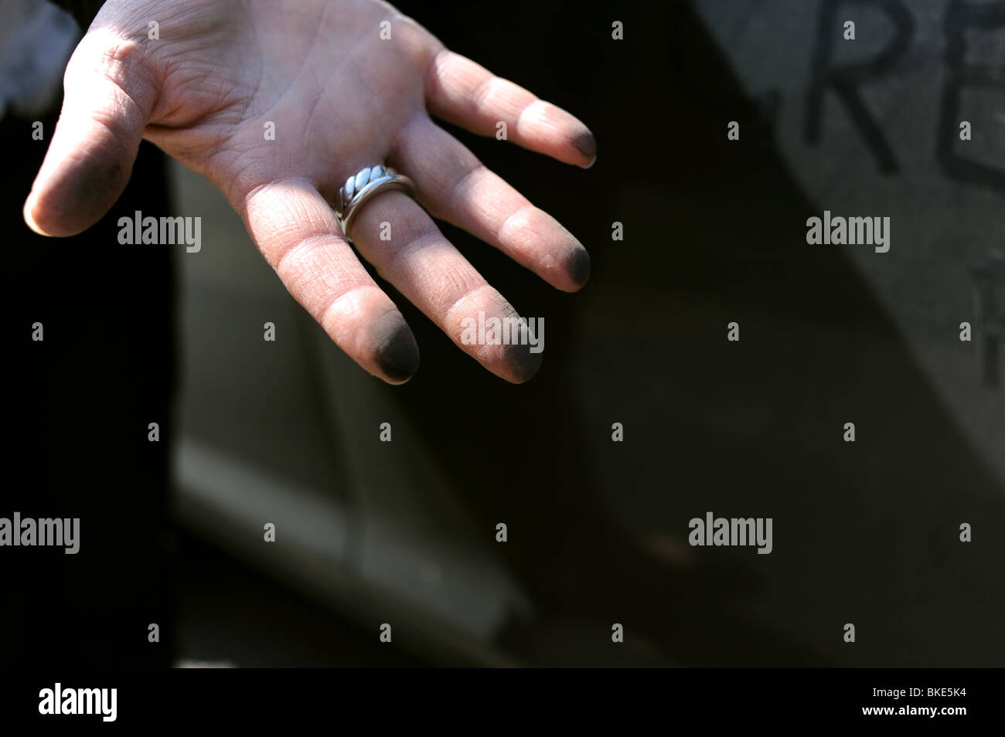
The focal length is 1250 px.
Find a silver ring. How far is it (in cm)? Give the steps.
Location: (368, 191)
Endpoints: (335, 210), (400, 174)
Span in pixels = sqrt((400 - 335)**2 + (210 - 174)**2) = 74 px
Physical span ~ 2.0 cm
Depth = focal length * physical span / span in pixels = 1250 * 2.0 / 74 = 33.8 cm
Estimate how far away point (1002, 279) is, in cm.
39.3
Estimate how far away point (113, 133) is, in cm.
29.8
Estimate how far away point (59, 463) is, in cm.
43.4
